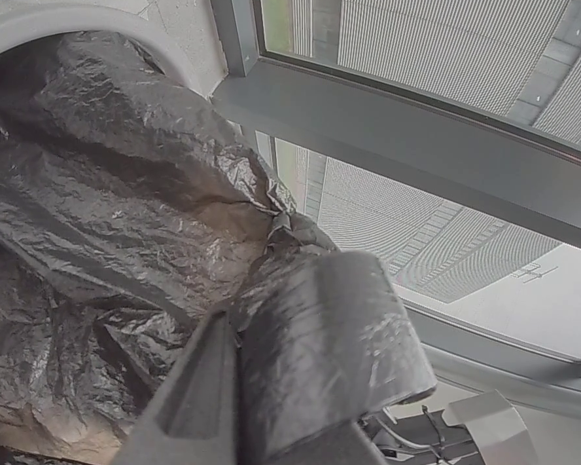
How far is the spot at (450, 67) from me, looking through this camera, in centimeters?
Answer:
I'd estimate 54.2 centimeters.
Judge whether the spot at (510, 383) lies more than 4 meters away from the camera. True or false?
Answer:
False.
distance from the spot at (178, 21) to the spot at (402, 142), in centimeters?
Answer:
About 44.4 centimeters.
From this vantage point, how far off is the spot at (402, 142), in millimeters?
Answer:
It's 595 millimeters away.
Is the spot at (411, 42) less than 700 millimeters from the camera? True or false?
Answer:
True.
